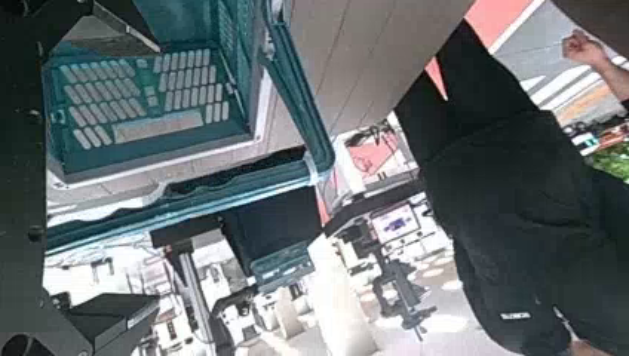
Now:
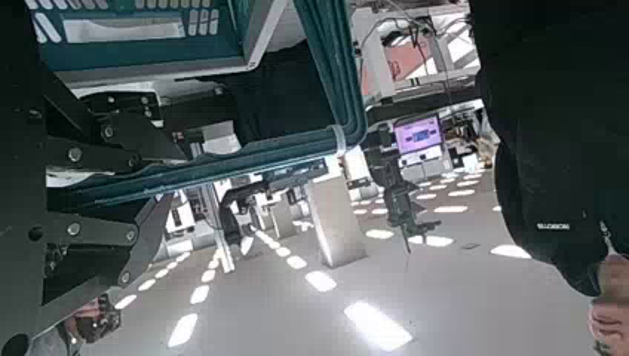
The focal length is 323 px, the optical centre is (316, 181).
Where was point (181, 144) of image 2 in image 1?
[170, 257]
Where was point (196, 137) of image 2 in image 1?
[185, 247]
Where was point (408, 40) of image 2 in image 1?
[371, 140]
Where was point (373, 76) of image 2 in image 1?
[342, 177]
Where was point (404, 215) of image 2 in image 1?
[396, 306]
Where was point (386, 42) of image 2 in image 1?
[352, 143]
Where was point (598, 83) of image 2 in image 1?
[509, 182]
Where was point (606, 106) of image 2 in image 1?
[521, 200]
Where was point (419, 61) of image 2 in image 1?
[388, 153]
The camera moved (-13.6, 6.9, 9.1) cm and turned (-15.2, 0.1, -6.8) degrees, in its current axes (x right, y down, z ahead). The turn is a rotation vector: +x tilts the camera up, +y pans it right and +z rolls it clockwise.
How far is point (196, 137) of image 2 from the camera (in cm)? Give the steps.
In image 1: (185, 247)
Lens distortion: small
With the camera's turn undone = (185, 247) rotated by (15.2, -0.1, 6.8) degrees = (184, 145)
Parallax in x = 184 − 196 = -12 px
Pixels from centre = 184 − 316 = -132 px
Depth = (focal length × move right − pixels from centre × move ahead) ÷ parallax = (323 × (-13.6) − (-132) × 9.1) ÷ (-12) = (-4392.8 − (-1201.2)) ÷ (-12) = -3191.6 ÷ (-12) = 266.0 cm
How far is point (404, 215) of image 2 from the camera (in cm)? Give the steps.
In image 1: (396, 306)
Lens distortion: small
With the camera's turn undone = (396, 306) rotated by (15.2, -0.1, 6.8) degrees = (381, 223)
Parallax in x = 381 − 404 = -23 px
Pixels from centre = 381 − 316 = 65 px
Depth = (focal length × move right − pixels from centre × move ahead) ÷ parallax = (323 × (-13.6) − 65 × 9.1) ÷ (-23) = (-4392.8 − 591.5) ÷ (-23) = -4984.3 ÷ (-23) = 216.7 cm
